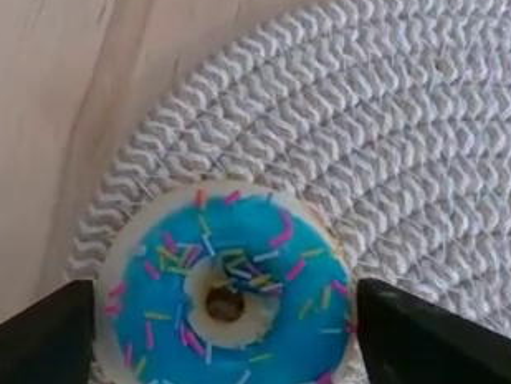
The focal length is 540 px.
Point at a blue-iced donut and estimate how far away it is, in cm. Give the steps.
Location: (225, 313)
Edges: (98, 312), (349, 312)
Size in the image = 349 − 98 = 251 px
Physical size ≈ 4.5 cm
Depth = focal length × physical size ÷ size in the image = 540 × 4.5 ÷ 251 = 9.7 cm
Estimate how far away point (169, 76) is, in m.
0.130
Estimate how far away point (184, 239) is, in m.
0.095
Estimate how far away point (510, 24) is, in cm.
13.3
